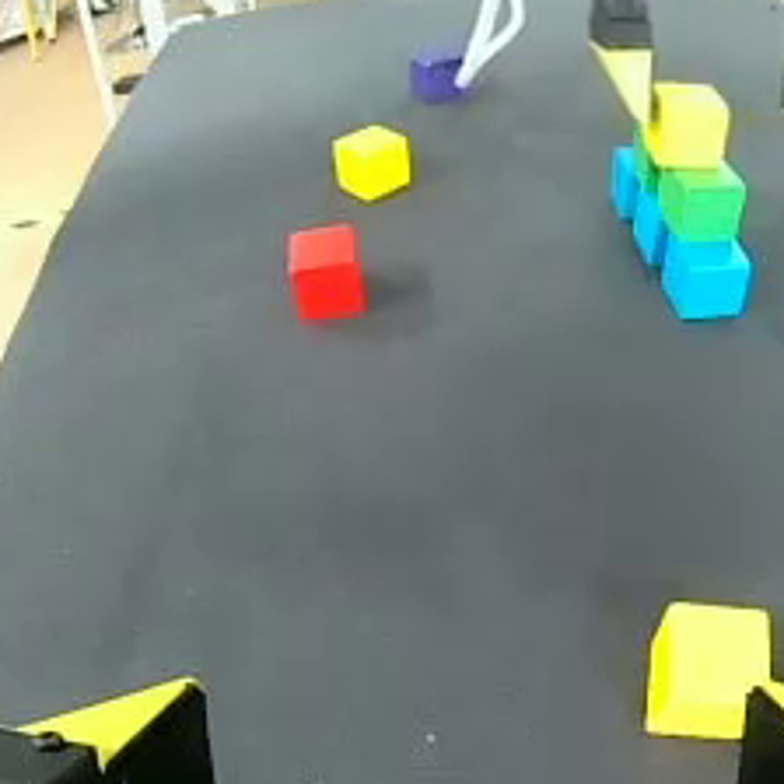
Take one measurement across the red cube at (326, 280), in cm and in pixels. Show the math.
Real size ≈ 4.4 cm
Endpoints: (317, 227), (333, 321)
Apparent size = √((333 - 317)² + (321 - 227)²) = 95 px
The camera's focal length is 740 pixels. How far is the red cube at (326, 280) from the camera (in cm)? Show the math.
Depth = focal length · real size / apparent size = 740 · 4.4 / 95 = 34.3 cm
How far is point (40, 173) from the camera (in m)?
2.003
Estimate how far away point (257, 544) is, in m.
0.252
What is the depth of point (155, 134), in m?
0.477
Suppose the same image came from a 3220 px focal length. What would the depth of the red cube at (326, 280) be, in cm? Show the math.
Depth = focal length · real size / apparent size = 3220 · 4.4 / 95 = 149.1 cm
